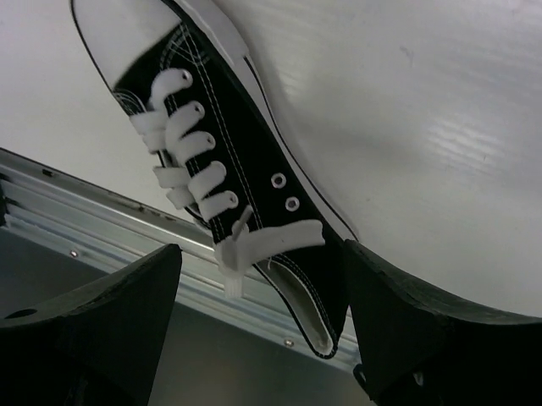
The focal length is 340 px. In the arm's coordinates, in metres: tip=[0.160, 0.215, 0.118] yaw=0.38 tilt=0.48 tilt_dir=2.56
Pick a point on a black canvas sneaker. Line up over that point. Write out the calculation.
Black canvas sneaker: at (172, 59)
Going straight down, the gripper lands at: (281, 213)
Offset right in the picture ≈ -0.058 m
Offset up in the picture ≈ 0.075 m
Picture right, in the arm's axes = (cos(yaw), sin(yaw)) = (cos(0.38), sin(0.38)) = (0.929, 0.371)
Picture up, in the arm's axes = (-sin(yaw), cos(yaw)) = (-0.371, 0.929)
Move = offset right × picture right + offset up × picture up = -0.058 × (0.929, 0.371) + 0.075 × (-0.371, 0.929) = (-0.082, 0.048) m
Target = tip + move = (0.160, 0.215) + (-0.082, 0.048) = (0.078, 0.263) m
Distance to move = √((-0.082)² + 0.048²) = 0.095 m
Lined up before moving (within 0.02 m)? 0.095 ≥ 0.02, so no
